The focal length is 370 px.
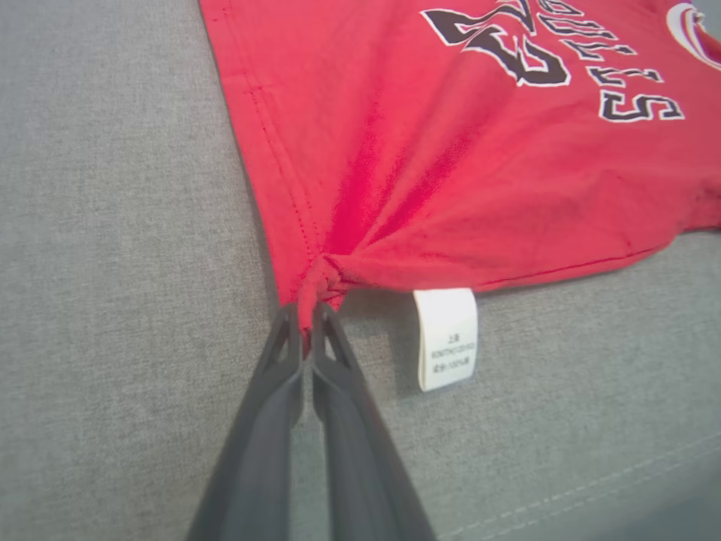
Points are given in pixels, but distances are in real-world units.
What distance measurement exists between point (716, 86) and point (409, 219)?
277 mm

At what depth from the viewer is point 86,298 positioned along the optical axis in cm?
11.6

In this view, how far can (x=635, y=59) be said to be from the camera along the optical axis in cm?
26.4

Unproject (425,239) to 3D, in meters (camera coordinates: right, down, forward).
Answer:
(0.023, -0.011, 0.136)

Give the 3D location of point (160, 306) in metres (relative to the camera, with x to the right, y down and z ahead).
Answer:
(-0.069, 0.013, 0.121)

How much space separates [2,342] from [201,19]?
0.195 m

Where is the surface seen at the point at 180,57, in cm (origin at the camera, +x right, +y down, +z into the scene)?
(-9.2, -11.0, 17.8)

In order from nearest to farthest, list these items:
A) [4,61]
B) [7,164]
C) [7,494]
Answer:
[7,494]
[7,164]
[4,61]

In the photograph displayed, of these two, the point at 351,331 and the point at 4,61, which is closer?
the point at 351,331

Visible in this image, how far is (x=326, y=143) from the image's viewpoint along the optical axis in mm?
162

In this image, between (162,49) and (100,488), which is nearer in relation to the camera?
(100,488)

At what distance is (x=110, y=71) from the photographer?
16.5 centimetres

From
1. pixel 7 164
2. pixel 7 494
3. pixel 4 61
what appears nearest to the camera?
pixel 7 494

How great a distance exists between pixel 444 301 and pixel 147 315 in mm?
99

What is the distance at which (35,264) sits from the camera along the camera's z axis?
0.117 m

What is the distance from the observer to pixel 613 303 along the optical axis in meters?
0.171

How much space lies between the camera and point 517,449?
140mm

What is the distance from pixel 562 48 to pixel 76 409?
1.041 ft

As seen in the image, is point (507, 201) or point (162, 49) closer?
point (507, 201)

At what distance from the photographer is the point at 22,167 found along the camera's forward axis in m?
0.131

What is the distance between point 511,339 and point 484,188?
6.0cm

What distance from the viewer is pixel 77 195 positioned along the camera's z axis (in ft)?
0.428

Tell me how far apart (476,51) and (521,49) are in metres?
0.051
